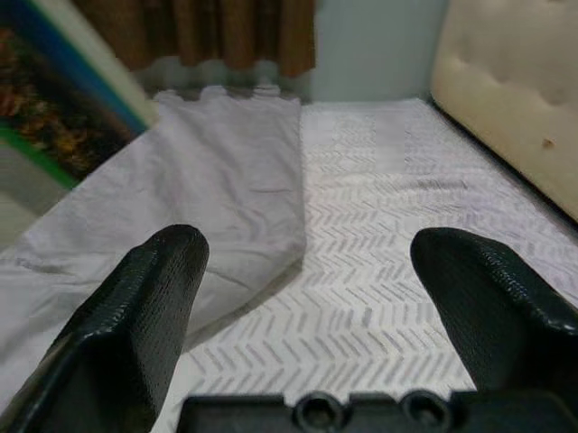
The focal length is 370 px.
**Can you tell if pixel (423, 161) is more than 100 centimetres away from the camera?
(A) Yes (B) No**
(B) No

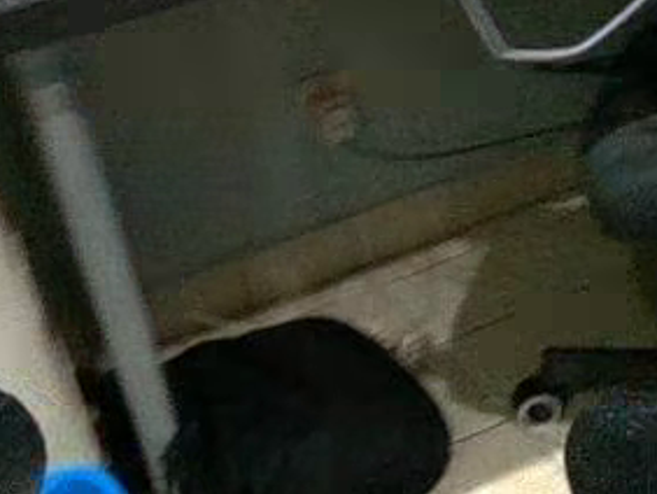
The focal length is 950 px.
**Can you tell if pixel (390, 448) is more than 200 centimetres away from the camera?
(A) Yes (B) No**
(B) No

